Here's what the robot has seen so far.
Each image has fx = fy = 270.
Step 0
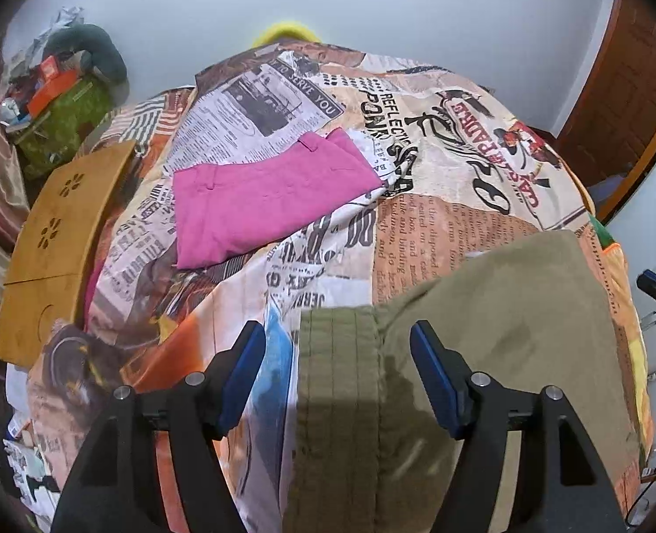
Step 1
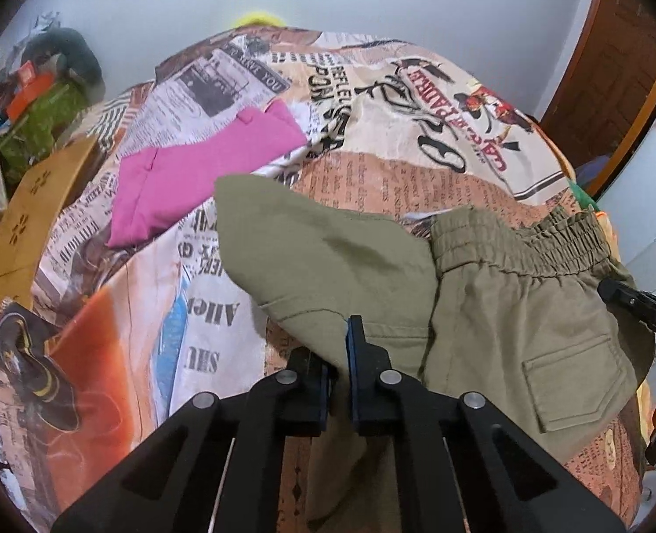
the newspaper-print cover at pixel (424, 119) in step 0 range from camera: 15.8 in.
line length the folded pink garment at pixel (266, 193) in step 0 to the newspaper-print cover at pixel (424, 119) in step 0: 12.2 in.
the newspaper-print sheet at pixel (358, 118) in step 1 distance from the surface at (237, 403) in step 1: 11.3 in.
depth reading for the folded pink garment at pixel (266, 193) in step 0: 12.4 in.
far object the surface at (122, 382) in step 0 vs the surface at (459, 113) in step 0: The surface at (459, 113) in step 0.
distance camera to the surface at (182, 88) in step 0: 23.3 in.
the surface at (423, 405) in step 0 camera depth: 5.5 in.
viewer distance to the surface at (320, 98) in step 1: 14.9 in.
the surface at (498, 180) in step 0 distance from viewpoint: 11.8 in.
